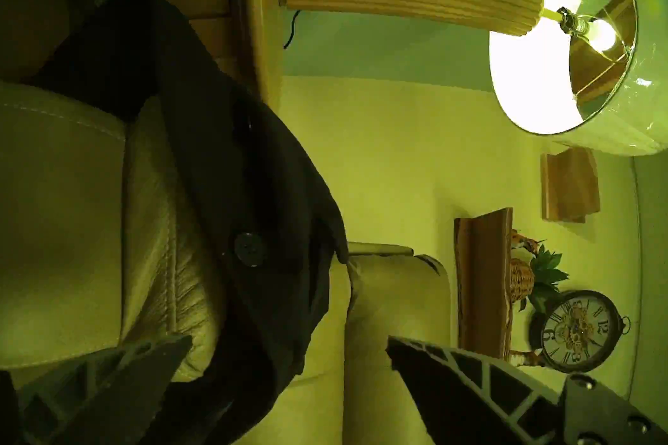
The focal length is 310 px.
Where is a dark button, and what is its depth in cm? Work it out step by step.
Pixel: (248, 249)
Endpoints: (249, 266), (251, 233)
Span in pixels = √((251 − 249)² + (266 − 233)²) = 33 px
Physical span ≈ 2.0 cm
Distance = focal length × physical span / span in pixels = 310 × 2.0 / 33 = 18.8 cm
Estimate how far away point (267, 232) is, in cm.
18.8
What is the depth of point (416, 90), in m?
1.274
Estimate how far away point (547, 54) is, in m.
0.583
